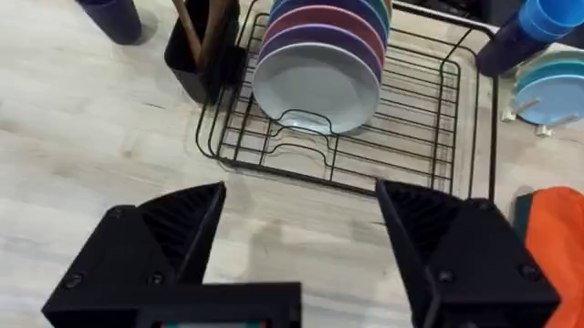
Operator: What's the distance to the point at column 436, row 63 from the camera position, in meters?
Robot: 0.599 meters.
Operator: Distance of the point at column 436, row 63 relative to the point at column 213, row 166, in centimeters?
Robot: 42.9 centimeters.
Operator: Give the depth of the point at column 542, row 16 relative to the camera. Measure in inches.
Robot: 18.1 inches.
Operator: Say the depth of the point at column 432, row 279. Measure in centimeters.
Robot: 12.0 centimeters.
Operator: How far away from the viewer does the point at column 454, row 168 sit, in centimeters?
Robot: 55.0 centimeters.
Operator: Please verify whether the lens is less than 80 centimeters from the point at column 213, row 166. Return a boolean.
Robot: True
